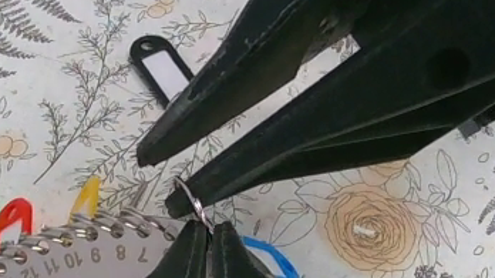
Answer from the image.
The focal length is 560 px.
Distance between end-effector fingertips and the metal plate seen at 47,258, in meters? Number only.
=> 0.051
